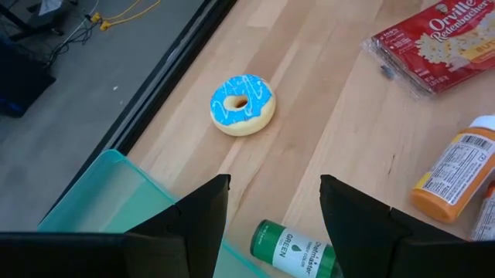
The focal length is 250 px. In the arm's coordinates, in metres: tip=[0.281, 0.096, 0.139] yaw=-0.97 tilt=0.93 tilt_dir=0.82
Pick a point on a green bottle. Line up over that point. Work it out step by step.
Green bottle: pixel (298, 249)
Spot straight below the gripper: (303, 236)
Error right in the image ~ -0.004 m
Error up in the image ~ -0.009 m
Image right, in the arm's axes = (cos(yaw), sin(yaw)) = (cos(-0.97), sin(-0.97)) = (0.565, -0.825)
Image up, in the arm's axes = (-sin(yaw), cos(yaw)) = (0.825, 0.565)
Move = error right * image right + error up * image up = -0.004 * (0.565, -0.825) + (-0.009) * (0.825, 0.565) = (-0.010, -0.002) m
Target = tip + move = (0.281, 0.096) + (-0.010, -0.002) = (0.271, 0.094) m
Length of the move = sqrt((-0.010)**2 + (-0.002)**2) = 0.010 m
Lined up before the move (within 0.02 m)? 0.010 < 0.02, so yes
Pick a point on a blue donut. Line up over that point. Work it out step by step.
Blue donut: pixel (241, 103)
Spot straight below the gripper: (303, 236)
Error right in the image ~ -0.059 m
Error up in the image ~ 0.165 m
Image right, in the arm's axes = (cos(yaw), sin(yaw)) = (cos(-0.97), sin(-0.97)) = (0.565, -0.825)
Image up, in the arm's axes = (-sin(yaw), cos(yaw)) = (0.825, 0.565)
Move = error right * image right + error up * image up = -0.059 * (0.565, -0.825) + 0.165 * (0.825, 0.565) = (0.103, 0.142) m
Target = tip + move = (0.281, 0.096) + (0.103, 0.142) = (0.384, 0.238) m
Length of the move = sqrt(0.103**2 + 0.142**2) = 0.175 m
Lined up before the move (within 0.02 m)? 0.175 >= 0.02, so no
